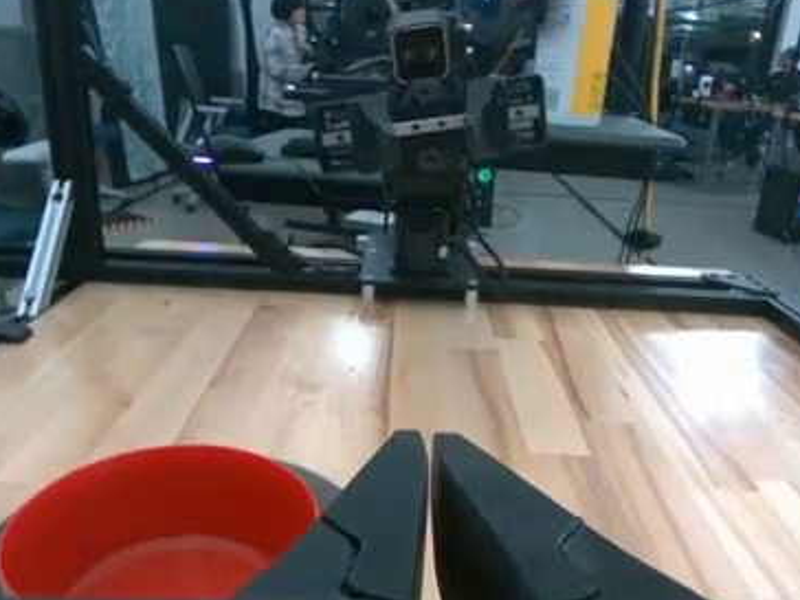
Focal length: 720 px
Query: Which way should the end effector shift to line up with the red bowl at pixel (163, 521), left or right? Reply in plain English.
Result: To center on the red bowl at pixel (163, 521), the arm must translate left.
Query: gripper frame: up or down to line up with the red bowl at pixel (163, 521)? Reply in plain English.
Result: For pointing at the red bowl at pixel (163, 521), the required vertical shift in the gripper's own frame is down.
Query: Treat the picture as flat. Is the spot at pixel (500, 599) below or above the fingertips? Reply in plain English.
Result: In the picture, the spot at pixel (500, 599) is below the fingertips.
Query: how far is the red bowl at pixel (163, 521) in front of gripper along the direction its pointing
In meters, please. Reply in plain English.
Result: The red bowl at pixel (163, 521) lies ahead of the gripper tips, along the gripper axis, by 0.174 m.
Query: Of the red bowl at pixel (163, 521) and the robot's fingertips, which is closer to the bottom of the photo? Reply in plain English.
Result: The red bowl at pixel (163, 521) is closer to the bottom edge than the robot's fingertips.
